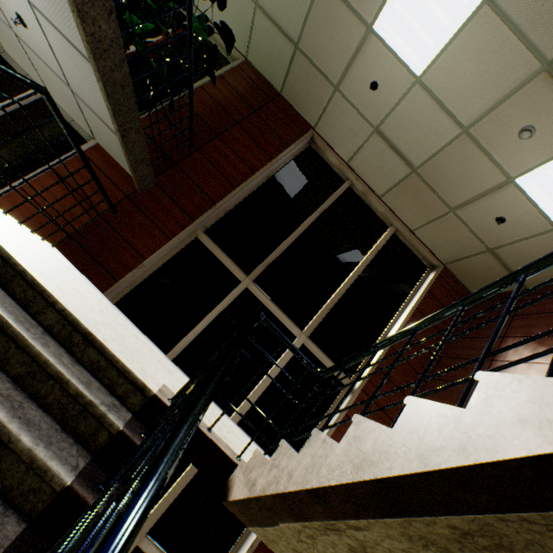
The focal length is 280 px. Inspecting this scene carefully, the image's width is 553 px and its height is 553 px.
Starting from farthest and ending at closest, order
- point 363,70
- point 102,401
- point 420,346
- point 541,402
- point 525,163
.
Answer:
point 420,346
point 363,70
point 525,163
point 102,401
point 541,402

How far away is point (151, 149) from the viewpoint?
4730 mm

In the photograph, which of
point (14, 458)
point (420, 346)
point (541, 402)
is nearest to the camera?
point (541, 402)

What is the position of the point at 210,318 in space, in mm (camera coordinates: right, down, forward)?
(-1070, 678, 4477)

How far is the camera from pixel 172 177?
4.72 meters

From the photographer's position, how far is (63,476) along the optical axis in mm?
1167

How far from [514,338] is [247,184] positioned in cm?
516

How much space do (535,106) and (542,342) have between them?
3201mm

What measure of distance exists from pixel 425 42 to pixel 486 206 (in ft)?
8.51

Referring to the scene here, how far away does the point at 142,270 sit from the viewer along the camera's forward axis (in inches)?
167

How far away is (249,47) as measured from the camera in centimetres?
552

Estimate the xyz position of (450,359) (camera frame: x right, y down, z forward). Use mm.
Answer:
(3257, 1543, 5172)

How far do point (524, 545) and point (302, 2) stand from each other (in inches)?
244

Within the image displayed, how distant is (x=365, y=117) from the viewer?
4.91 m

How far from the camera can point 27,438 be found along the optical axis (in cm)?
118

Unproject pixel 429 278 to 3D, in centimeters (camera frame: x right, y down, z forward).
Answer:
(321, 5, 582)

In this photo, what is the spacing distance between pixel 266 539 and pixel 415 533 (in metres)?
1.14

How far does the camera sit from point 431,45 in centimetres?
363

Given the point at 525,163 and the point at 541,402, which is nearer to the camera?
the point at 541,402

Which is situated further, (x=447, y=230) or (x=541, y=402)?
(x=447, y=230)

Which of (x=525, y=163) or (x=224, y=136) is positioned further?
(x=224, y=136)

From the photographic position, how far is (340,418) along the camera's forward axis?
4551 mm

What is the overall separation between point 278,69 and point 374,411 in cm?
618
